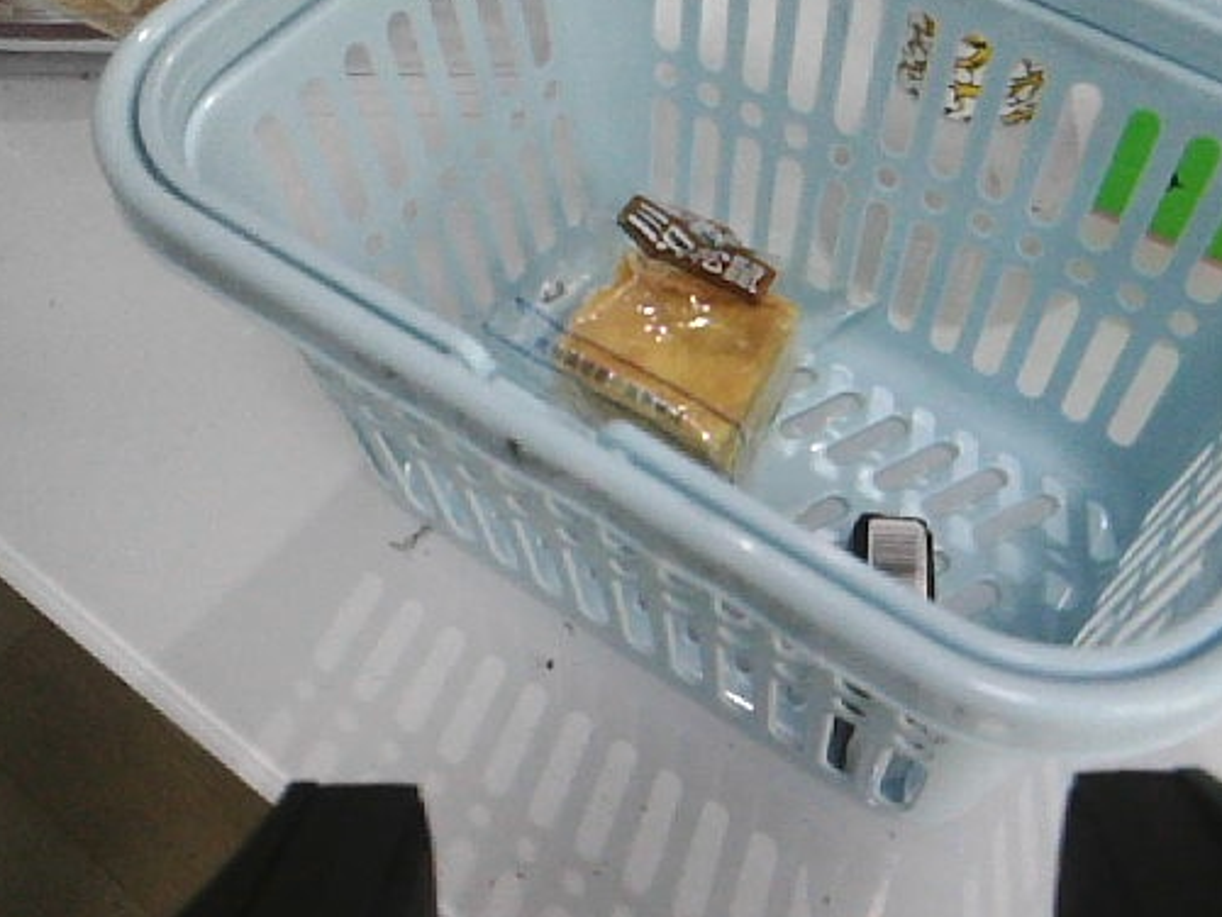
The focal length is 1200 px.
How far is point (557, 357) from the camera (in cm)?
43.0
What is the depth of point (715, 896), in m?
0.390
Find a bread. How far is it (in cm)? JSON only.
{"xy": [671, 342], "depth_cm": 43.5}
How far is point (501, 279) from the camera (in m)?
0.472
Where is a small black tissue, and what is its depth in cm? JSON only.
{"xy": [896, 549], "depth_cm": 38.3}
